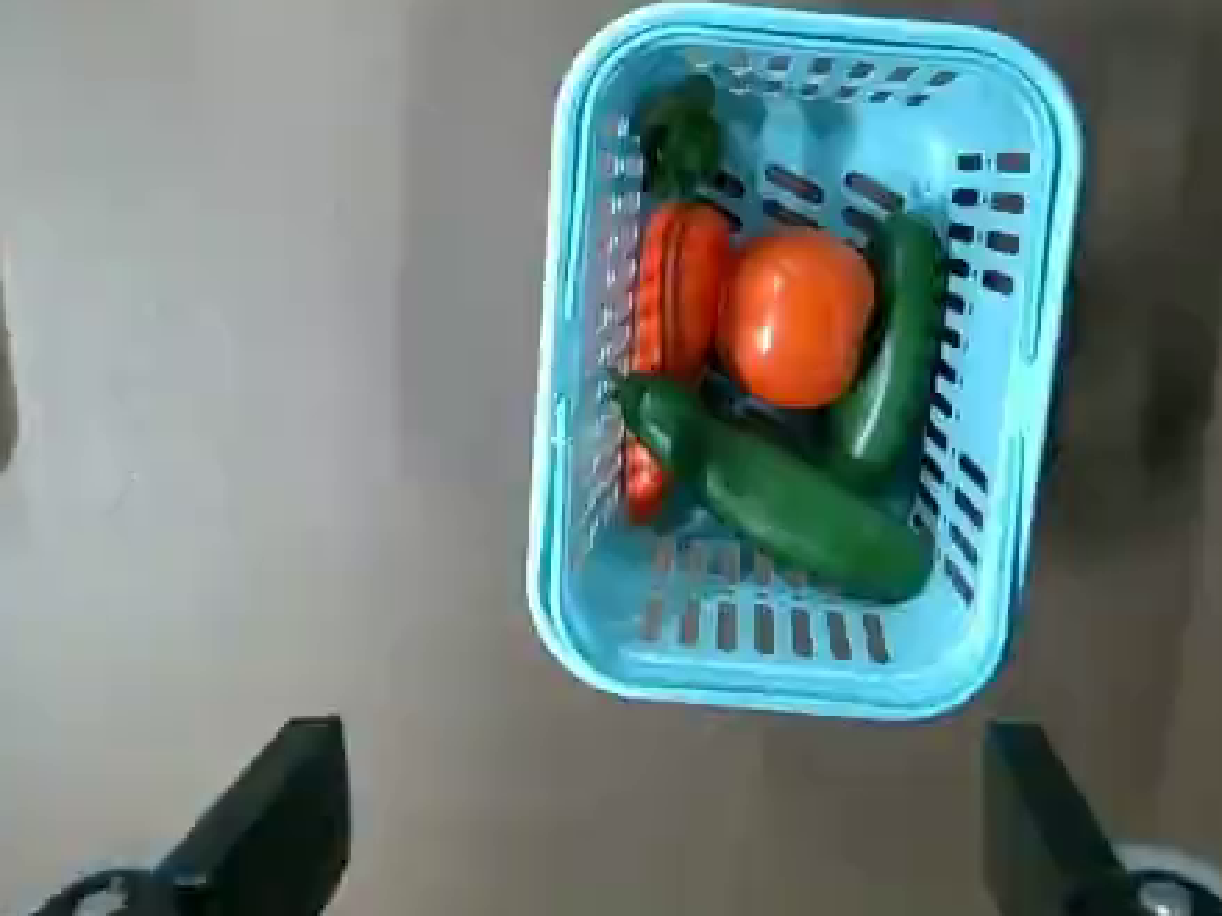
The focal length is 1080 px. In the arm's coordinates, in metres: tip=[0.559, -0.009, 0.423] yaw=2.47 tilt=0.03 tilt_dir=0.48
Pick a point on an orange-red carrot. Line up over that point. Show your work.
Orange-red carrot: pixel (677, 290)
Spot straight below the gripper: (726, 360)
Gap right in the picture: about -0.023 m
Gap up in the picture: about 0.031 m
Picture right, in the arm's axes = (cos(yaw), sin(yaw)) = (cos(2.47), sin(2.47)) = (-0.783, 0.622)
Picture up, in the arm's axes = (-sin(yaw), cos(yaw)) = (-0.622, -0.783)
Move = gap right * picture right + gap up * picture up = -0.023 * (-0.783, 0.622) + 0.031 * (-0.622, -0.783) = (-0.001, -0.039) m
New position = tip + move = (0.559, -0.009) + (-0.001, -0.039) = (0.558, -0.048) m
Distance to move = sqrt((-0.001)^2 + (-0.039)^2) = 0.039 m
Lined up to begin with (within 0.02 m)? 0.039 >= 0.02, so no
